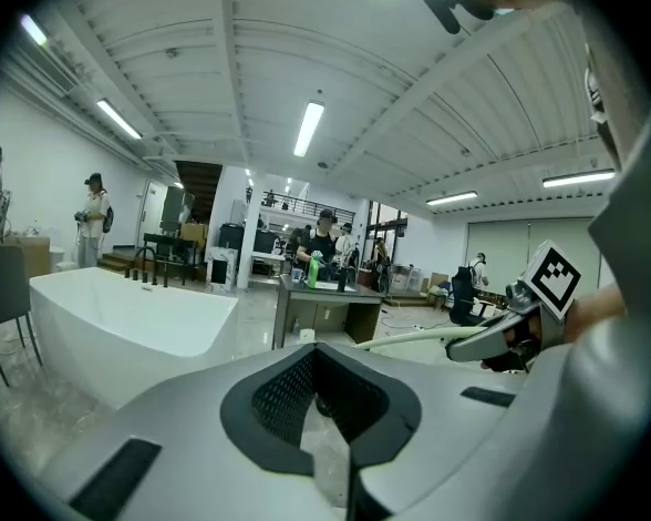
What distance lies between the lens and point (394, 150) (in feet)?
7.928

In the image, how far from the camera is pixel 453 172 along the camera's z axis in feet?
8.138

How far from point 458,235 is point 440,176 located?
2.042 meters

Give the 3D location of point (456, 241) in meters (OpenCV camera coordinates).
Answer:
(3.592, -0.514, 3.923)

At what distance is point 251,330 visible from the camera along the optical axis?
1.118 meters

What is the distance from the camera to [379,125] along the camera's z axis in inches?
73.91

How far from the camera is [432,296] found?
4078 mm

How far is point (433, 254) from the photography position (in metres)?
4.370

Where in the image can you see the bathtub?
(131, 318)

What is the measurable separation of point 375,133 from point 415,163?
1.108 meters

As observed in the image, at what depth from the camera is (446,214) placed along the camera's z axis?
4.177 meters

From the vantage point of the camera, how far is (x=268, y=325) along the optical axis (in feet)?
4.108

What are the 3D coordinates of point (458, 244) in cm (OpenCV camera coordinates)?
(361.9, -41.9, 386.9)

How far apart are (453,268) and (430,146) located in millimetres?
3242
